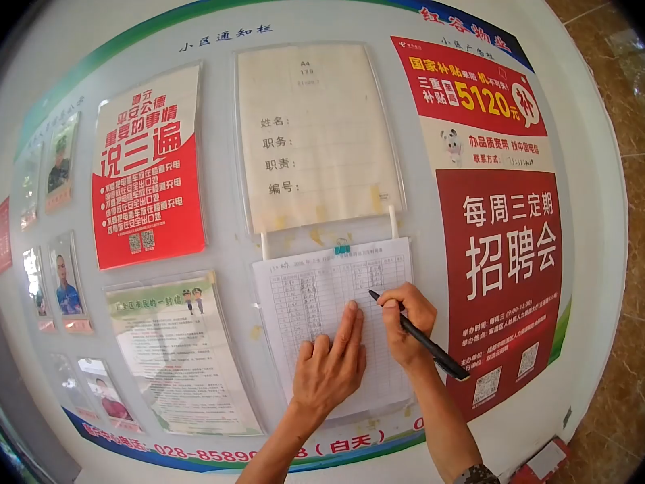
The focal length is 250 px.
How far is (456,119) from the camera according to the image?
0.341m

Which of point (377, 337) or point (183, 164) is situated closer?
point (183, 164)

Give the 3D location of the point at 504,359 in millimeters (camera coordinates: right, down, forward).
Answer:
(386, 246, 374)

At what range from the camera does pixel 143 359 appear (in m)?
0.285

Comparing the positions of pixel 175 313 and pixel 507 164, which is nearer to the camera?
pixel 175 313

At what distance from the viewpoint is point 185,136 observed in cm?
28.2

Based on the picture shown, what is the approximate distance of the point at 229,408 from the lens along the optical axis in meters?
0.311

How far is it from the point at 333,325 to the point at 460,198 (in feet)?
0.911

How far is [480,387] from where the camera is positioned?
1.214 feet

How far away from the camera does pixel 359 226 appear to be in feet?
1.081

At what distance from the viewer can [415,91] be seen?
33.0 centimetres

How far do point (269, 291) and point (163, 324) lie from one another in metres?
0.175

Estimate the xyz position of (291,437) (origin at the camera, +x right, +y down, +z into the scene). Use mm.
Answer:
(-43, 266, 258)

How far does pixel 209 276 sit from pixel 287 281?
0.105 m

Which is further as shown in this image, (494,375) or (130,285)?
(494,375)

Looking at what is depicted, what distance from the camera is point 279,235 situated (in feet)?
1.037

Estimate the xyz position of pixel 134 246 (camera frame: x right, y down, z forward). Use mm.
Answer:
(-271, 3, 281)

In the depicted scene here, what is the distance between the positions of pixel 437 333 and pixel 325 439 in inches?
10.86

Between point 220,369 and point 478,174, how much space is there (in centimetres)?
52.2

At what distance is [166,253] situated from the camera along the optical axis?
290 millimetres

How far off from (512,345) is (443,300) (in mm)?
246
